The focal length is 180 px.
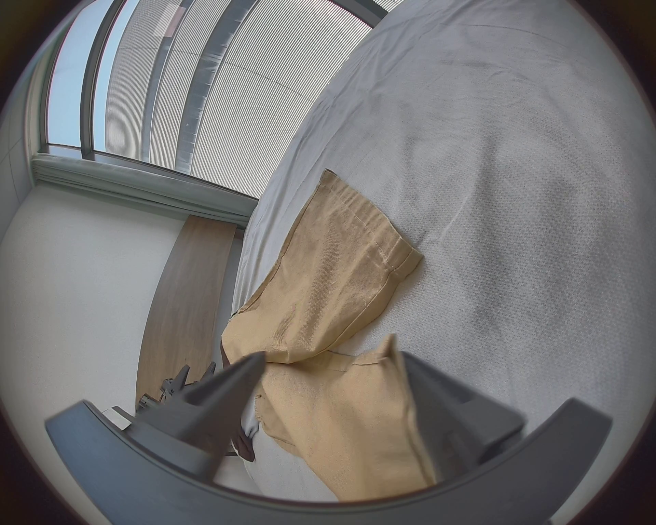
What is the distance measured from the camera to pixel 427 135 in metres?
0.129

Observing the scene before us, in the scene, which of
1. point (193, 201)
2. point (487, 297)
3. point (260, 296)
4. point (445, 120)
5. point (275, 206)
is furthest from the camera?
point (193, 201)

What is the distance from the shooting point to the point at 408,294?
0.122 metres

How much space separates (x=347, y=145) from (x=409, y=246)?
230mm

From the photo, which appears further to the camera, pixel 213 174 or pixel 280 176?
pixel 213 174

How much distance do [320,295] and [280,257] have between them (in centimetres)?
22.0

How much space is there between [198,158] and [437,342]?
55.87 inches

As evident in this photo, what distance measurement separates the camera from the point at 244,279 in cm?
75.8

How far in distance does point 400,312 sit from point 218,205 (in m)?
1.344

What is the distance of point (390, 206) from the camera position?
0.154 meters

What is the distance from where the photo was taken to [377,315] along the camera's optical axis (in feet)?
0.452

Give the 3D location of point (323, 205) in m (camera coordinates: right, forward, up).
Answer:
(-0.007, 0.263, 0.087)

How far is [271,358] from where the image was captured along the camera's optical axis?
0.197 m

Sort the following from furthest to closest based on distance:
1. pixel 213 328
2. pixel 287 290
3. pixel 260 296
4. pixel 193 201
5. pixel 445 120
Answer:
1. pixel 193 201
2. pixel 213 328
3. pixel 260 296
4. pixel 287 290
5. pixel 445 120

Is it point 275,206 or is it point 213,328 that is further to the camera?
point 213,328

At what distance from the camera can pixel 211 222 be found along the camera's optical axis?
1184 mm

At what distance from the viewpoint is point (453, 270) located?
0.097 metres

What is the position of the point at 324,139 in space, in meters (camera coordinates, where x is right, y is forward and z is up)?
(-0.009, 0.360, 0.283)

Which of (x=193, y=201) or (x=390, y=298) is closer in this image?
(x=390, y=298)

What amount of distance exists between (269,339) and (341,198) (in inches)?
7.96

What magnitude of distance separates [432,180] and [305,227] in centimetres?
21.5

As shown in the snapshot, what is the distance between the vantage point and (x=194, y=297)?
0.874m

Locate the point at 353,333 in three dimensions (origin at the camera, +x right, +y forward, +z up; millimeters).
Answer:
(23, 153, -64)
